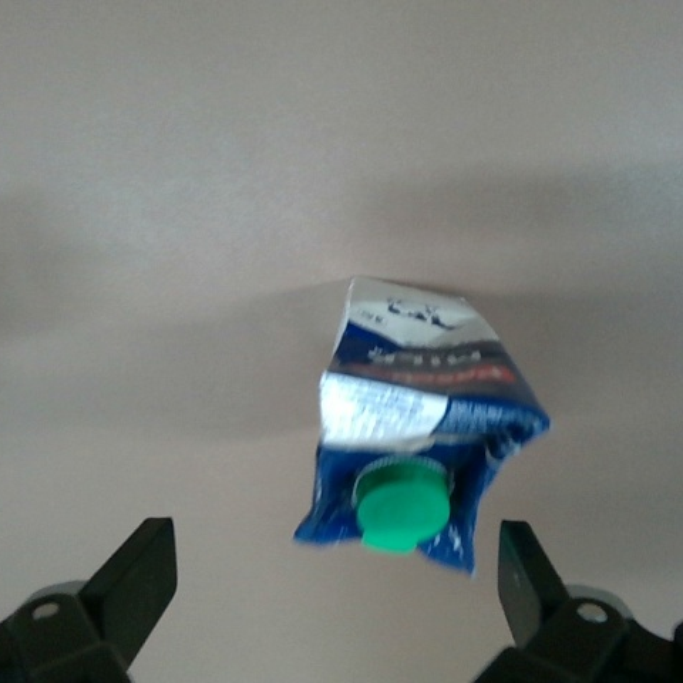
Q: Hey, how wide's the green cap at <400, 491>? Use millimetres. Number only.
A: 28
